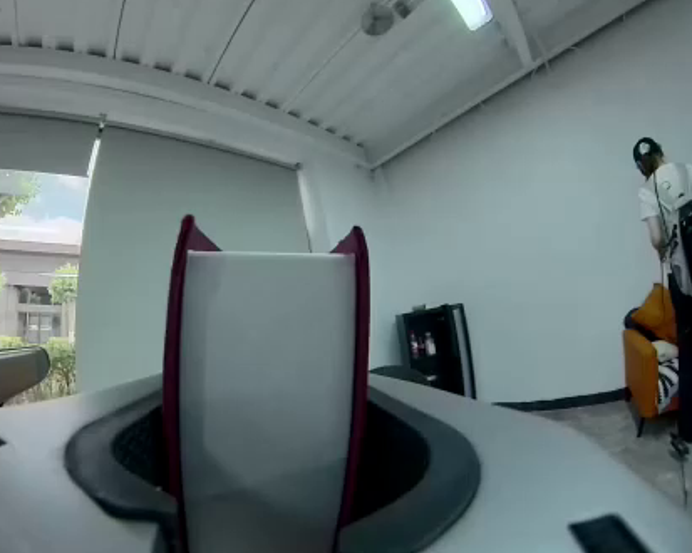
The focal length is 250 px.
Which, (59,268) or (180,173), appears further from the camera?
(180,173)

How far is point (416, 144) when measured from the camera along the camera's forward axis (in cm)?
275.8

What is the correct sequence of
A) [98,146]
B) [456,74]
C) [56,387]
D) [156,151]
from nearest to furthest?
[56,387] < [98,146] < [156,151] < [456,74]

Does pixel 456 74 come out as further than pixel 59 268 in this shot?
Yes

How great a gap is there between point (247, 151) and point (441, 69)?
76.52 inches

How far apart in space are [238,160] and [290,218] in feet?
2.314

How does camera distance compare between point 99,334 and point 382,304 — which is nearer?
point 99,334

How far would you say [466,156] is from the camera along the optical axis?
7.975 ft

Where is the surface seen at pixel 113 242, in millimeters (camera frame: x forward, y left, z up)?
(1058, 1337, 174)

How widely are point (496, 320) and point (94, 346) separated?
3.037 meters

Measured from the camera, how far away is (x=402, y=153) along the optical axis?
2870 millimetres

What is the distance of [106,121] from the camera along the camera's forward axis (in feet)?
3.380

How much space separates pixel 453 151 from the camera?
2.507 metres

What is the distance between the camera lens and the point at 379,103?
2.211 metres

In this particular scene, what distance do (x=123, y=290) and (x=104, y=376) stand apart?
1.645ft

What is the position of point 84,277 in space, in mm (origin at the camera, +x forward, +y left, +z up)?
(909, 1394, -49)

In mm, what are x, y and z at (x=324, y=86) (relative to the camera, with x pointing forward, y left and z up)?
(1843, 96, 1619)

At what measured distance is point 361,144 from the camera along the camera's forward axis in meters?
2.836

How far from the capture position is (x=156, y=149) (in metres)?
1.334

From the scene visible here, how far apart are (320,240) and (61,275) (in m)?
1.969

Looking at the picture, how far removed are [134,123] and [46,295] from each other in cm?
135.5

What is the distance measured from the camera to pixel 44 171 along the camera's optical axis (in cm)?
74.1

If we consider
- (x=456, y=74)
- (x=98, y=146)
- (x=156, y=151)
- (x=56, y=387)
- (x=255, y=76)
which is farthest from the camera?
(x=456, y=74)
